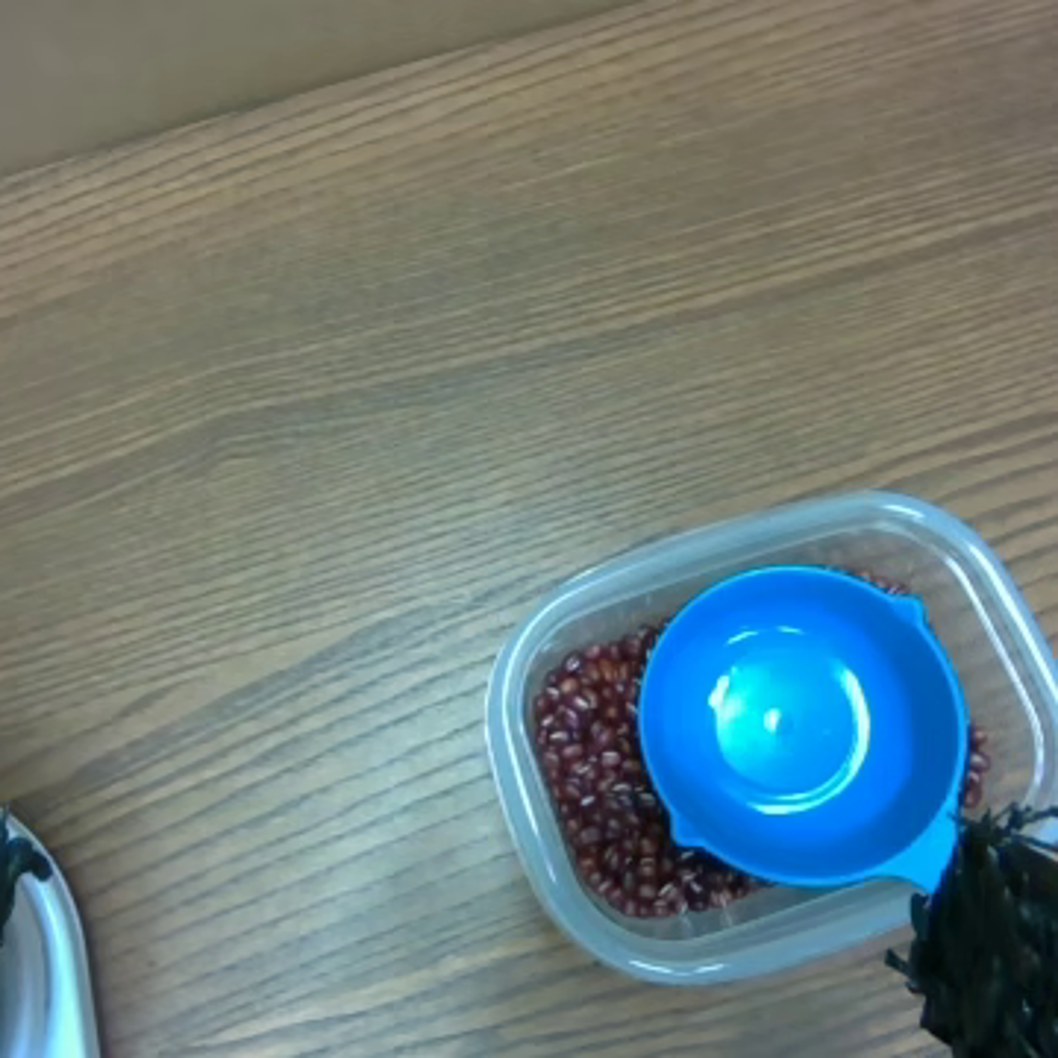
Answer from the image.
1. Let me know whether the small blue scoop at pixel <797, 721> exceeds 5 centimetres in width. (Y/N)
Y
